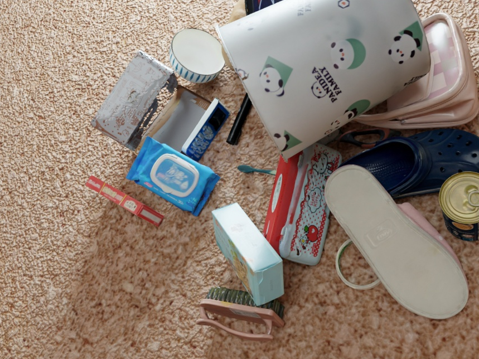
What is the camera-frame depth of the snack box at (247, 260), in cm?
82.9
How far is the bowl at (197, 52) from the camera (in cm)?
106.3
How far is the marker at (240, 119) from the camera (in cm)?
100.9
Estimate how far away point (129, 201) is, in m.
0.98
